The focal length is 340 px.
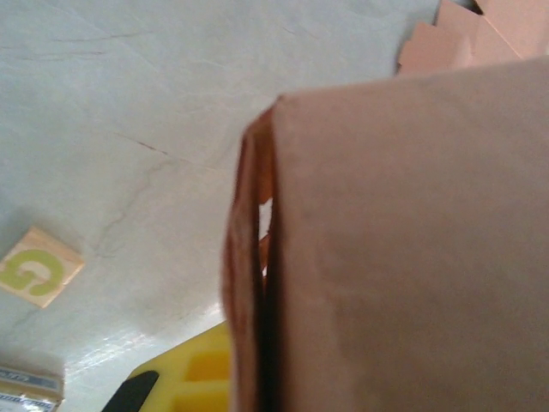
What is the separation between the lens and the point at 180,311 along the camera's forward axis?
0.226m

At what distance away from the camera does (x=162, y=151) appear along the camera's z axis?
199 millimetres

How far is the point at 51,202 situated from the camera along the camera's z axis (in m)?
0.175

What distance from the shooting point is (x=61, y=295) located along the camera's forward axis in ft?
0.611

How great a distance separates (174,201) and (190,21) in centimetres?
10.5

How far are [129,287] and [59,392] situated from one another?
0.064m

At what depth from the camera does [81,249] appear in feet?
0.612

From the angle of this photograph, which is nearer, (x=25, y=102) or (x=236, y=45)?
(x=25, y=102)

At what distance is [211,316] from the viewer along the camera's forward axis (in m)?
0.240

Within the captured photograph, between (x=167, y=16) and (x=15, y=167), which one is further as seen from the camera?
(x=167, y=16)

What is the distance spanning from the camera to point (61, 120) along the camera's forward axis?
0.557 ft

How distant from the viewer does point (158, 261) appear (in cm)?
21.1

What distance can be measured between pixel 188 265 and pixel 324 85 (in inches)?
6.36

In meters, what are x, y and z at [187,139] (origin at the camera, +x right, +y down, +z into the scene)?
(-0.050, -0.041, 0.205)

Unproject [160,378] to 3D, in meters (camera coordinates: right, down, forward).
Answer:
(-0.021, 0.033, 0.064)

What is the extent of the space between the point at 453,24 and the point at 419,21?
0.154ft

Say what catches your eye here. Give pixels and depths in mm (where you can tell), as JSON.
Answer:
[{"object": "cardboard", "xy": [403, 249]}, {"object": "wooden letter tile", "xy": [39, 268], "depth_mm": 165}]

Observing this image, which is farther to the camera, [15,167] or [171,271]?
[171,271]
